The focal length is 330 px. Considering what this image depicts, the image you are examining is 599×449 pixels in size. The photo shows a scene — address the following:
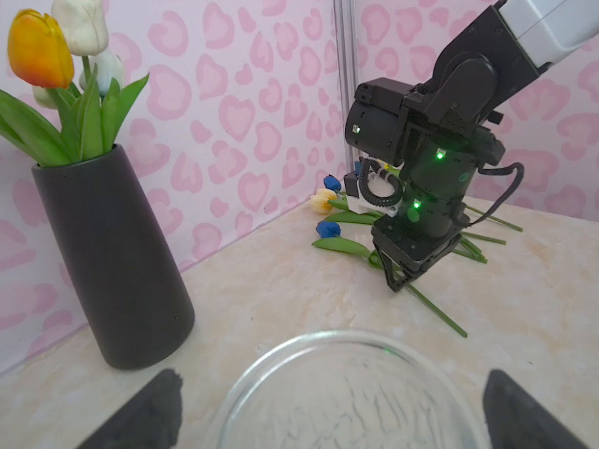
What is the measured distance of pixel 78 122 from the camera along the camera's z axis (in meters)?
0.285

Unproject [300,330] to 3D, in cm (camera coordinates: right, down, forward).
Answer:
(0.3, 11.2, 38.8)

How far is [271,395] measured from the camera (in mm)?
326

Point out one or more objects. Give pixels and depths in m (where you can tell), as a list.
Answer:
- clear glass jar (343, 415)
- black vase (114, 263): 0.331 m

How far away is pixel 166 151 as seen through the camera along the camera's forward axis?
0.511 metres

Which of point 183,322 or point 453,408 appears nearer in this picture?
point 453,408

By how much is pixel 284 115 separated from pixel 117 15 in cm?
30.1

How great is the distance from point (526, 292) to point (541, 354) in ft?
0.286

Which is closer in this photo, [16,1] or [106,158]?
[106,158]

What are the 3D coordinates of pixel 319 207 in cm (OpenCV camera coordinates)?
(3.9, -3.1, 61.1)

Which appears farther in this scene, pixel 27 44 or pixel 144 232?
pixel 144 232

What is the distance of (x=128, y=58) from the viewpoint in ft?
1.477

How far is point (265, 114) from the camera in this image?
24.26 inches

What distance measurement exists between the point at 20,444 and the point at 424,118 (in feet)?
1.492

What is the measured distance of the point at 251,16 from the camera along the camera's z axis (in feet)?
1.811

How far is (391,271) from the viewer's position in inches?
15.52

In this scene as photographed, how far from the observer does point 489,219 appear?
51.9cm

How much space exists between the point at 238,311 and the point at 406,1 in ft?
1.970
